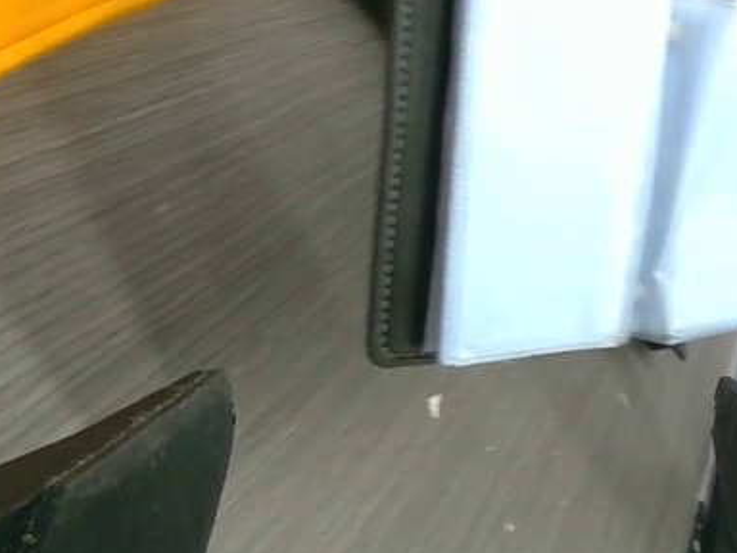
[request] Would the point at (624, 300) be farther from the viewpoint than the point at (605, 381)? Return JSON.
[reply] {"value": false}
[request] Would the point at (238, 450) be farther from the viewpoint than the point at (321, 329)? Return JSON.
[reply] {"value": false}
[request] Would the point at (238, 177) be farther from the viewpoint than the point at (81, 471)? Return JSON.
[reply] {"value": true}
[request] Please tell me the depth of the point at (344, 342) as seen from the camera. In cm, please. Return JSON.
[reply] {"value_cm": 29.7}
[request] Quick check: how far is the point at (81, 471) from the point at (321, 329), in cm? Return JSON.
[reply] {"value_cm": 19.1}
